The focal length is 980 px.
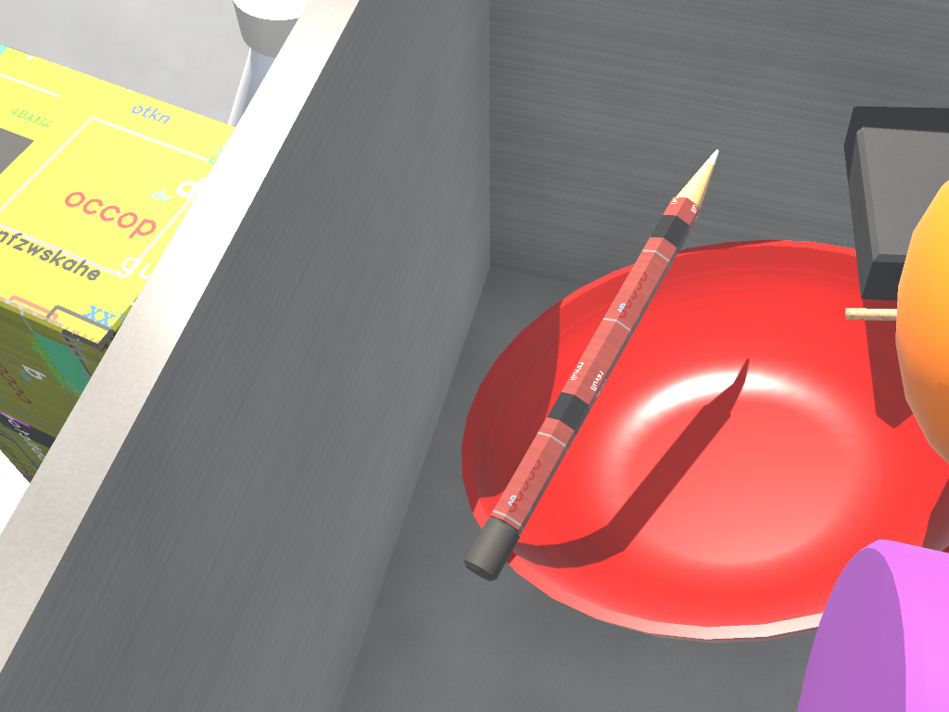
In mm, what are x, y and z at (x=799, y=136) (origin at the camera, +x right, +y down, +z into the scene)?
(112, -75, 338)

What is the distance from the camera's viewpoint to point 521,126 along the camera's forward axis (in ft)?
1.212

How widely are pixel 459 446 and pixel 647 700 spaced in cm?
11.9

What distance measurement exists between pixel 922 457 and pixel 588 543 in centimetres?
9.1

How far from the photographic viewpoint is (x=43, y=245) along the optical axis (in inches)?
9.15

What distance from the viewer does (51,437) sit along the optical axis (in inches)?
11.65

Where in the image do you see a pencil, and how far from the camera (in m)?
[587, 381], 0.254 m

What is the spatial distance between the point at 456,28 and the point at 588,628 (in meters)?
0.209

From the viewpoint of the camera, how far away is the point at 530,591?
14.20 inches

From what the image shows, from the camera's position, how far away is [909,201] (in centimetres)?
26.4

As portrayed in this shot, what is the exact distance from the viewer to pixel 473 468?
0.885 ft

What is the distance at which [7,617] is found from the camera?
0.135m

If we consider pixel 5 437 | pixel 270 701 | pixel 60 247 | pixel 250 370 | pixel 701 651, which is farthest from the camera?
pixel 701 651

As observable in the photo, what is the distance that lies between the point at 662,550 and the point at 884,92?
0.544 feet

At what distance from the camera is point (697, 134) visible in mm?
350

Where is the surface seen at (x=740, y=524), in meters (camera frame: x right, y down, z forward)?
(0.072, 0.046, 0.267)

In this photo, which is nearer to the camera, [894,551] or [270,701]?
[894,551]

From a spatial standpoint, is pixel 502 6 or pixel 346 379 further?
pixel 502 6
